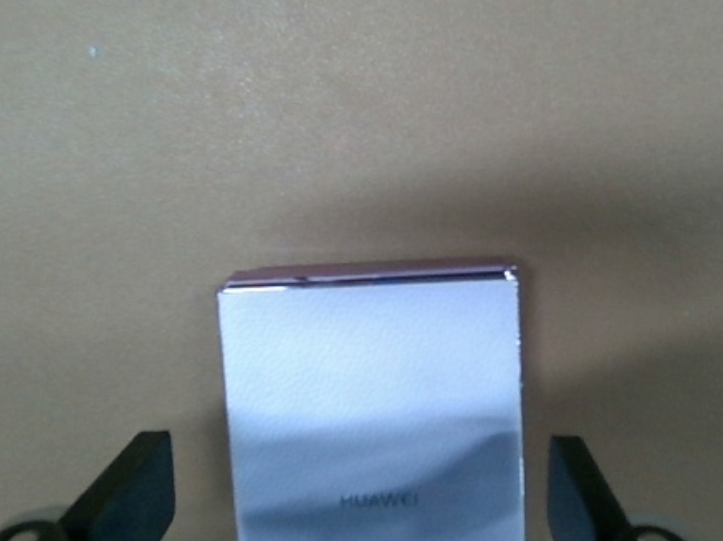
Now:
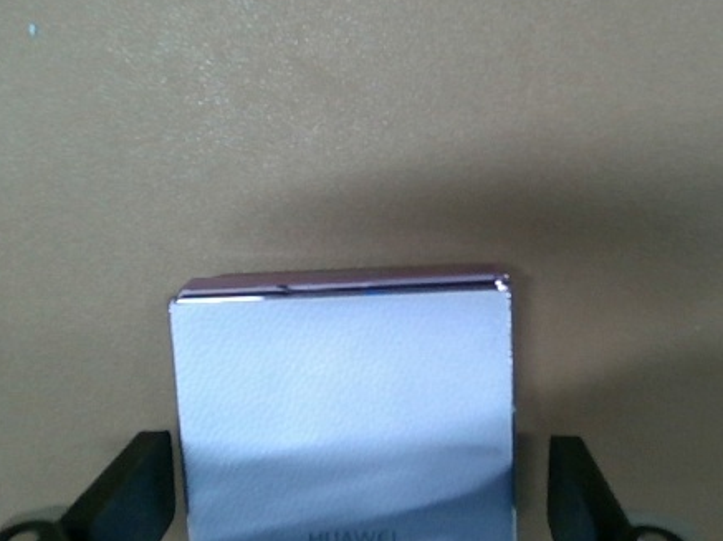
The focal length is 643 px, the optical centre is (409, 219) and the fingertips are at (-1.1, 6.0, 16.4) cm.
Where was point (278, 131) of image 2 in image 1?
[310, 140]
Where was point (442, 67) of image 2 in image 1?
[456, 81]
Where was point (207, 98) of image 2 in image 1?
[247, 111]
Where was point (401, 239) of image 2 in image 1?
[420, 235]
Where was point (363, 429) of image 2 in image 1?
[388, 403]
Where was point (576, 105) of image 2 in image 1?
[576, 114]
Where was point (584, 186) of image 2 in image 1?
[584, 187]
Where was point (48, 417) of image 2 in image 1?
[106, 396]
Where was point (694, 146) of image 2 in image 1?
[681, 151]
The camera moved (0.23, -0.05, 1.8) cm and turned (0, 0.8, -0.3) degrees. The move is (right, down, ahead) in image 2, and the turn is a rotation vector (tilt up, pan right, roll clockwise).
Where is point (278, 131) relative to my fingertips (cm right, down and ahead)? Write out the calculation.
Match in image 1: (310, 140)
Lens distortion: small
Without the rotation = (310, 140) rotated by (0, -0.8, 0.3) degrees = (301, 139)
Disparity in x = 301 - 278 = 23 px
Pixels from centre = 301 - 409 = -108 px
Depth = (focal length * move right - pixels from centre * move ahead) / disparity = (643 * 0.23 - (-108) * 1.8) / 23 = (147.89 - (-194.4)) / 23 = 342.29 / 23 = 14.9 cm
Right of the camera = (x - centre x) * depth / focal length = (278 - 409) * 14.9 / 643 = -3.0 cm
Down from the camera = (y - centre y) * depth / focal length = (131 - 219) * 14.9 / 643 = -2.0 cm
From the fingertips = (right, down, depth) - fingertips = (-3.0, -2.0, 14.9) - (-1.1, 6.0, 16.4) = (-1.9, -8.0, -1.5) cm
Is that point where the fingertips would close? no
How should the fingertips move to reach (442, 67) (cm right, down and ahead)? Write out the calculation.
Match in image 1: (456, 81)
Lens distortion: small
Without the rotation = (456, 81) rotated by (0, -0.8, 0.3) degrees = (448, 81)
Disparity in y = 81 - 67 = 14 px
Pixels from centre = 81 - 219 = -138 px
Depth = (focal length * move down - pixels from centre * move ahead) / disparity = (643 * (-0.05) - (-138) * 1.8) / 14 = (-32.15 - (-248.4)) / 14 = 216.25 / 14 = 15.4 cm
Right of the camera = (x - centre x) * depth / focal length = (442 - 409) * 15.4 / 643 = 0.8 cm
Down from the camera = (y - centre y) * depth / focal length = (67 - 219) * 15.4 / 643 = -3.6 cm
From the fingertips = (right, down, depth) - fingertips = (0.8, -3.6, 15.4) - (-1.1, 6.0, 16.4) = (1.9, -9.6, -1.0) cm
Is that point where the fingertips would close? no
